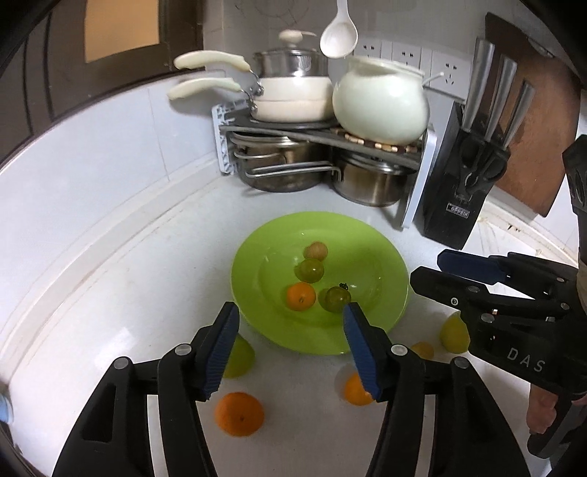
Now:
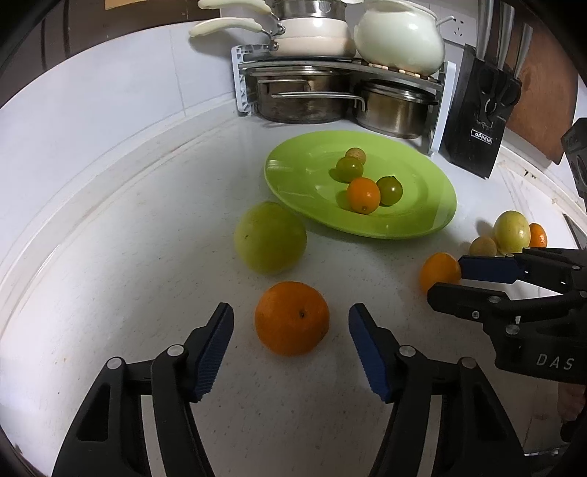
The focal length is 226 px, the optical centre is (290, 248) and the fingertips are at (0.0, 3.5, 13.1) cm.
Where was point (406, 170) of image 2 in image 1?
[365, 262]
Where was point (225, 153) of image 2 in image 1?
[203, 232]
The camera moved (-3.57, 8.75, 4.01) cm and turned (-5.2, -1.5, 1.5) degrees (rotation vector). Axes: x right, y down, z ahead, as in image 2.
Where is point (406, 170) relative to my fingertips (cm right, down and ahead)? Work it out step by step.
In image 1: (365, 262)
Lens distortion: too large to triangulate
Depth ≈ 24.8 cm
Right of the camera ≈ 14.7 cm
Down from the camera ≈ -9.9 cm
From the fingertips = (right, down, depth) - fingertips = (14.7, -9.9, 24.8) - (0.0, 3.5, 13.1) = (14.7, -13.4, 11.7) cm
Is that point where the fingertips would close? no
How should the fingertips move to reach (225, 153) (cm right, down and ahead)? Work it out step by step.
In image 1: (203, 232)
Lens distortion: too large to triangulate
Depth ≈ 30.6 cm
Right of the camera ≈ -9.7 cm
Down from the camera ≈ -14.2 cm
From the fingertips = (right, down, depth) - fingertips = (-9.7, -14.2, 30.6) - (0.0, 3.5, 13.1) = (-9.7, -17.7, 17.5) cm
Is that point where the fingertips would close? no
